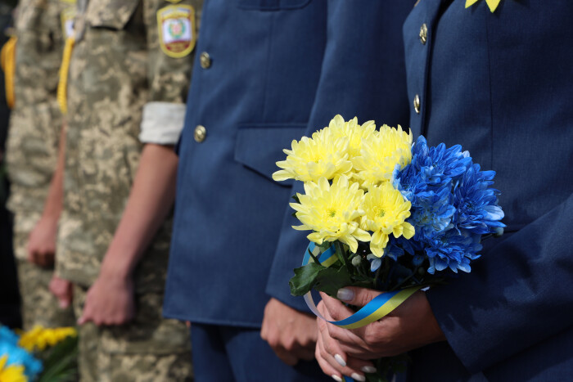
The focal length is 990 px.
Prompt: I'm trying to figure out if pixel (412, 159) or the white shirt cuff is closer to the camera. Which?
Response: pixel (412, 159)

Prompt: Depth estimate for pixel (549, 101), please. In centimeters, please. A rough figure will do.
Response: 114

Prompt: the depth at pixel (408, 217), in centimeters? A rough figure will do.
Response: 108

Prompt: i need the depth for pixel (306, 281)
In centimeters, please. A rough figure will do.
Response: 112

